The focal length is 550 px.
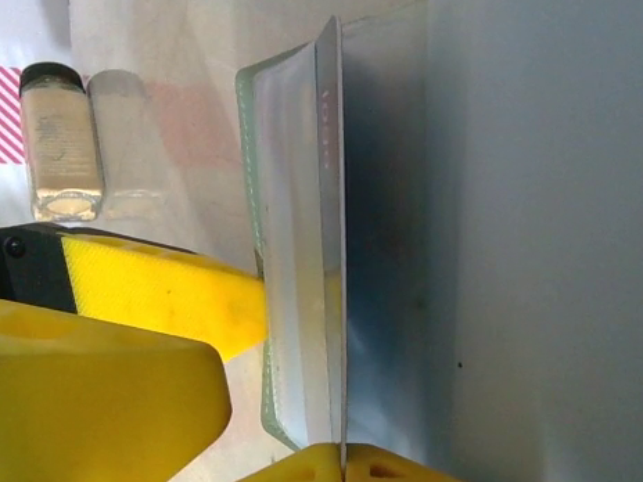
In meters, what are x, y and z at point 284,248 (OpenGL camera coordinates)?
(-0.008, -0.002, -0.127)

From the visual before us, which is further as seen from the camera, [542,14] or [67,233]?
[67,233]

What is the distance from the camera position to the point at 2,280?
0.16m

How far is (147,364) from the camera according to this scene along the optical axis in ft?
0.26

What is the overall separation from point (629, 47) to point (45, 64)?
1.345ft

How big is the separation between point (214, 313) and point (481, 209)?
9.0 cm

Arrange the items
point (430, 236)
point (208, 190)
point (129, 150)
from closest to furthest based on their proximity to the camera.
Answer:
1. point (430, 236)
2. point (208, 190)
3. point (129, 150)

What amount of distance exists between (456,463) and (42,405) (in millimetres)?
67

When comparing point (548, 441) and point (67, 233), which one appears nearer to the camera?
point (548, 441)

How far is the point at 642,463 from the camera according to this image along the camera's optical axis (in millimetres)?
66

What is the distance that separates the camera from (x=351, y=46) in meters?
0.11

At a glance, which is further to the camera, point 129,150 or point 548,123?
point 129,150

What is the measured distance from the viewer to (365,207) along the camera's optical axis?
11.2 centimetres

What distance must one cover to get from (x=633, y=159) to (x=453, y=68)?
0.114 feet

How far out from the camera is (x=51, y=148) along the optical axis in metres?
0.36

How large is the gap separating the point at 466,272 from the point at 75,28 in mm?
446

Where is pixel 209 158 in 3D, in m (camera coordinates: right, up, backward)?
(-0.041, 0.030, -0.203)

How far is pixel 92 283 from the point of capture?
0.15 metres

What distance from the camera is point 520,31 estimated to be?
0.08 metres

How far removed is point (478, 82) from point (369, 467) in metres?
0.06

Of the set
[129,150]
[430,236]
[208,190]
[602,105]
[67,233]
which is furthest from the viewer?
[129,150]

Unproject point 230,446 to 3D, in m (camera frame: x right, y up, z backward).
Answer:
(-0.034, -0.077, -0.200)

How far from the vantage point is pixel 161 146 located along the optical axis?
255 millimetres
